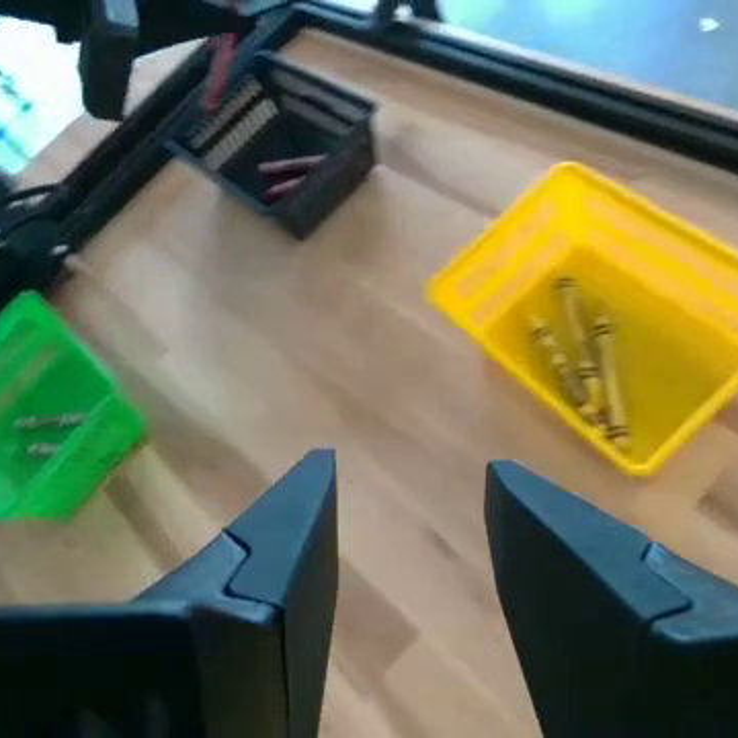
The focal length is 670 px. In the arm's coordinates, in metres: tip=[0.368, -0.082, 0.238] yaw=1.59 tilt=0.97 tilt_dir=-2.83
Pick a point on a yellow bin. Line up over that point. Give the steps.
Yellow bin: pixel (722, 308)
Going straight down, the gripper lands at: (597, 668)
Gap right in the image ~ 0.092 m
Gap up in the image ~ 0.160 m
Image right, in the arm's axes = (cos(yaw), sin(yaw)) = (cos(1.59), sin(1.59)) = (-0.019, 1.000)
Image up, in the arm's axes = (-sin(yaw), cos(yaw)) = (-1.000, -0.019)
Move = gap right * image right + gap up * image up = 0.092 * (-0.019, 1.000) + 0.160 * (-1.000, -0.019) = (-0.162, 0.089) m
New position = tip + move = (0.368, -0.082) + (-0.162, 0.089) = (0.206, 0.007) m
Length of the move = sqrt((-0.162)**2 + 0.089**2) = 0.185 m
Lined up already (within 0.02 m)? 0.185 >= 0.02, so no
